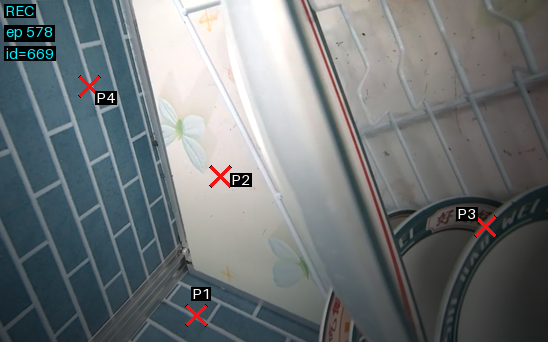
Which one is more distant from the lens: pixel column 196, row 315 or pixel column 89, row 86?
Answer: pixel column 196, row 315
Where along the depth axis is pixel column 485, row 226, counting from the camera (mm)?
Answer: 199 mm
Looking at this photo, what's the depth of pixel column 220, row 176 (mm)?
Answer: 413 mm
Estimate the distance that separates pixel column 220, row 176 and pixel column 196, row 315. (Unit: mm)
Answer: 253 mm
